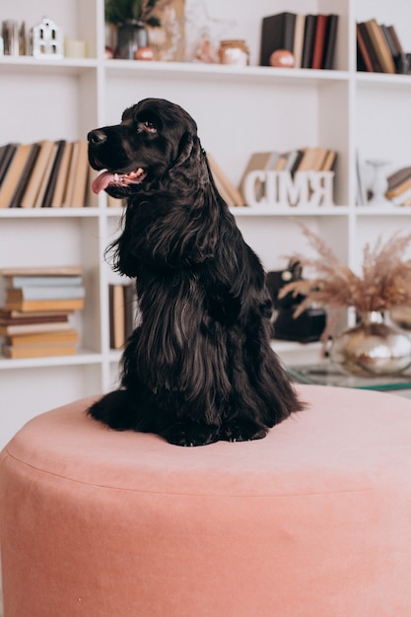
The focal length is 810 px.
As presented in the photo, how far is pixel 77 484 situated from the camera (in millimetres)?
1075

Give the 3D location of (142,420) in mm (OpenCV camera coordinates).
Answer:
(-98, 173, 1260)

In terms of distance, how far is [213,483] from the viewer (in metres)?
1.03

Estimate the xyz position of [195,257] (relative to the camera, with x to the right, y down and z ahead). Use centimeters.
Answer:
(-1, -7, 112)

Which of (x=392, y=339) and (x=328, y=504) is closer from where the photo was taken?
(x=328, y=504)

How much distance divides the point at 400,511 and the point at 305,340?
2.06 m

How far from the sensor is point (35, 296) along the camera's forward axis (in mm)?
2799

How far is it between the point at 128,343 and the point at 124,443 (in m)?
0.16

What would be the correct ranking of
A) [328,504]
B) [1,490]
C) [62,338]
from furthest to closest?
[62,338] > [1,490] > [328,504]

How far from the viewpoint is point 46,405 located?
3.12 metres

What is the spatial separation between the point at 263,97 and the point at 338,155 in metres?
0.40

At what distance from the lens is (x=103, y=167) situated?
1116 millimetres

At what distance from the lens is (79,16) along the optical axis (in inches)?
118

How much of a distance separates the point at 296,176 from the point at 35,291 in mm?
1080

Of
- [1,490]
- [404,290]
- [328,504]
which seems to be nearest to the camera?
[328,504]

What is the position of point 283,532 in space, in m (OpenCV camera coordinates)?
(0.10, 0.28, 1.00)

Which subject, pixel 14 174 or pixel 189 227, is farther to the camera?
pixel 14 174

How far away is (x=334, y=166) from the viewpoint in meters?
3.21

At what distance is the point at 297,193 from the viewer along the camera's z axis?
3127 mm

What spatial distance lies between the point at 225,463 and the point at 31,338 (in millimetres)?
1860

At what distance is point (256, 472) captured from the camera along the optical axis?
1.05m

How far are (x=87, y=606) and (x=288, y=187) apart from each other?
228 centimetres
